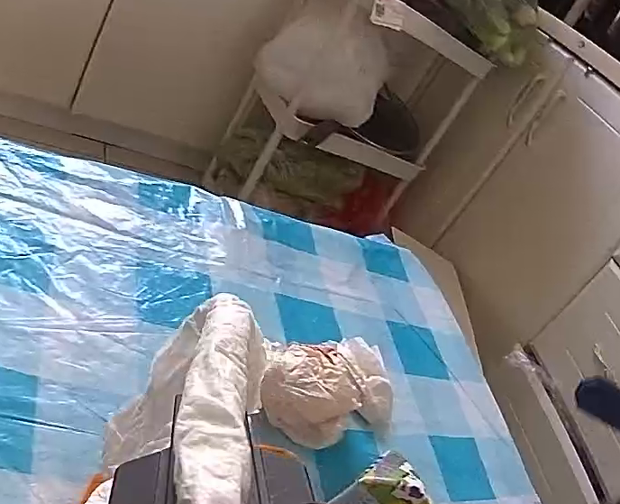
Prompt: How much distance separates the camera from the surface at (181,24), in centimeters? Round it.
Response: ~104 cm

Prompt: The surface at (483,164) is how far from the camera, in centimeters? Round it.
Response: ~112 cm

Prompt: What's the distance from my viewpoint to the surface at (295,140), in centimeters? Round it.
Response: ~99 cm

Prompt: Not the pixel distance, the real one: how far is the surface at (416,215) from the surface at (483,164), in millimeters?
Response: ~207 mm

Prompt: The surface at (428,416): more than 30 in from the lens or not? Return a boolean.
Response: False

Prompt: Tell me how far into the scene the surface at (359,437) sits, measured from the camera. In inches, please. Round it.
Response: ~14 in

